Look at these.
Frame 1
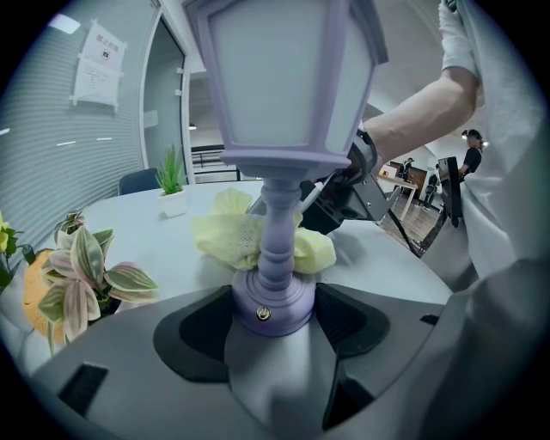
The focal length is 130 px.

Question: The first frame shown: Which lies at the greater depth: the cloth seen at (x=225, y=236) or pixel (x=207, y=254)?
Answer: pixel (x=207, y=254)

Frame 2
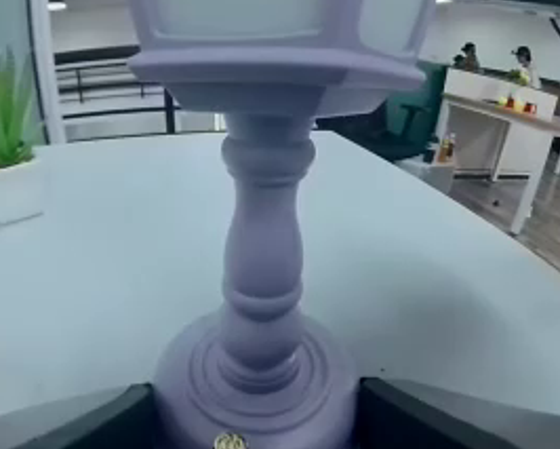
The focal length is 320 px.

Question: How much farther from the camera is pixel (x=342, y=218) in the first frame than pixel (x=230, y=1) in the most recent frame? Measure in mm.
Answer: 109

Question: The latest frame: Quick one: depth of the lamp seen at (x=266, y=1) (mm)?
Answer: 37

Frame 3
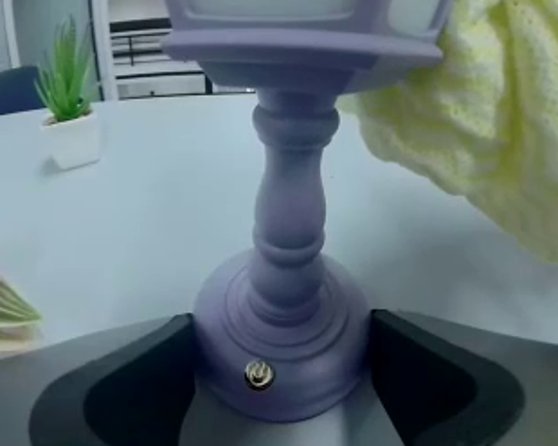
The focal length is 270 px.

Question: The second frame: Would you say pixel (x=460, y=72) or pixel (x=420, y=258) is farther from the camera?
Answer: pixel (x=460, y=72)

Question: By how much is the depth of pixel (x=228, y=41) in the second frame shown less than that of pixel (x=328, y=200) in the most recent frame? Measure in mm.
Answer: 164

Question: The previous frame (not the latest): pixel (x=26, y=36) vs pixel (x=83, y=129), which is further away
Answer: pixel (x=83, y=129)

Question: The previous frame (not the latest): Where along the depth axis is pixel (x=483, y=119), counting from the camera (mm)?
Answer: 2617

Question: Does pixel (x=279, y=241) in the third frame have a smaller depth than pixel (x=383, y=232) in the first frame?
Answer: Yes.

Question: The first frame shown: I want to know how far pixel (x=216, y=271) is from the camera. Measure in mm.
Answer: 126

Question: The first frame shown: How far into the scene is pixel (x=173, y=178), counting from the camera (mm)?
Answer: 195

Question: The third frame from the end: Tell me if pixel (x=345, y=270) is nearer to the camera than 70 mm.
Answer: No.

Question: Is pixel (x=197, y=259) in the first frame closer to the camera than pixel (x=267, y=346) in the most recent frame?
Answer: No.

